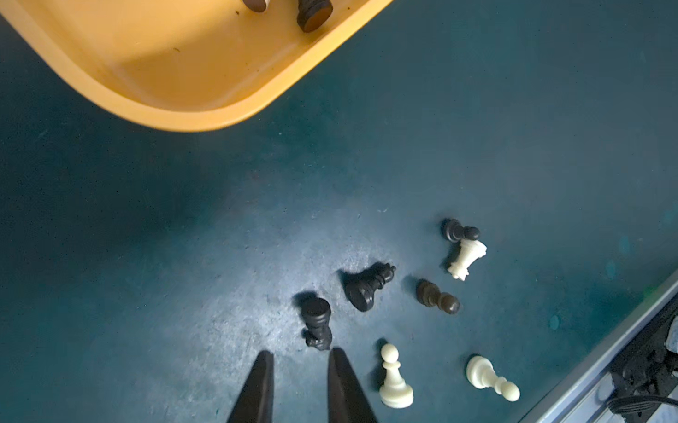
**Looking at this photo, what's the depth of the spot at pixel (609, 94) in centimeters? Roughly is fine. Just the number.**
30

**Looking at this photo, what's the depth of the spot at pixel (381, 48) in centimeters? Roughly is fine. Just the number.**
20

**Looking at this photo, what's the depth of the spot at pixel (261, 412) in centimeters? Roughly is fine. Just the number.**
7

